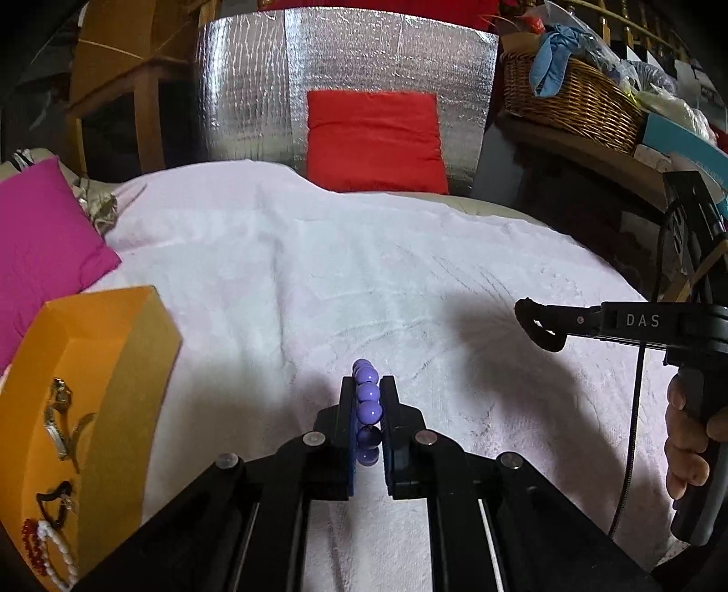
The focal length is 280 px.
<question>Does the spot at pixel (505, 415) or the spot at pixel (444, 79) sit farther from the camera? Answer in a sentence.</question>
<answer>Of the spot at pixel (505, 415) and the spot at pixel (444, 79), the one sitting further away is the spot at pixel (444, 79).</answer>
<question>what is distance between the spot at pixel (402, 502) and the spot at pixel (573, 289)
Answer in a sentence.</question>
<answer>A straight line from the spot at pixel (402, 502) to the spot at pixel (573, 289) would be 14.7 in long.</answer>
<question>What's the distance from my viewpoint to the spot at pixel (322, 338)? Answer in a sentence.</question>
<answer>The camera sees the spot at pixel (322, 338) at a depth of 9.1 in.</answer>
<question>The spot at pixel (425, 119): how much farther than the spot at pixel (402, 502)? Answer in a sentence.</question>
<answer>The depth gap between the spot at pixel (402, 502) and the farther spot at pixel (425, 119) is 21.8 in.</answer>
